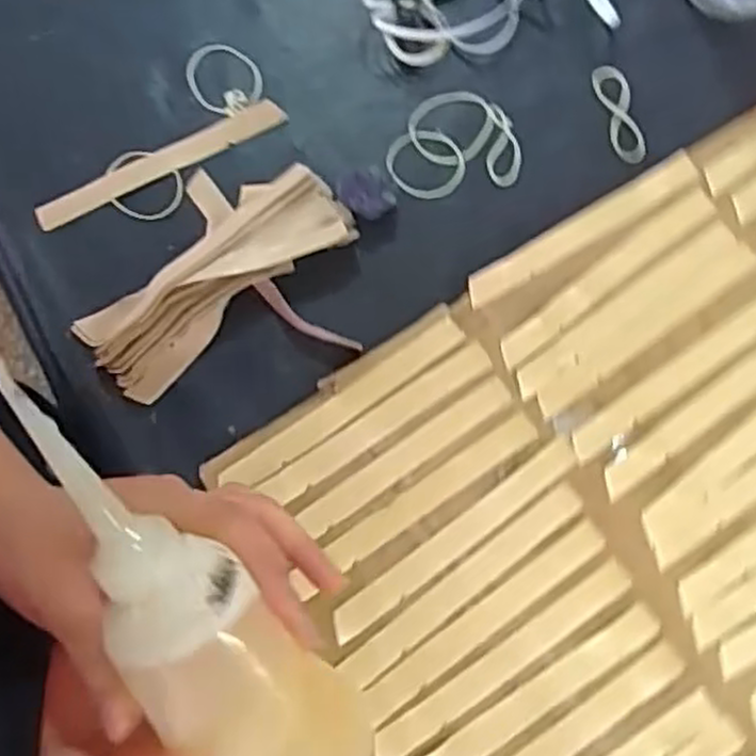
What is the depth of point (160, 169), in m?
0.601
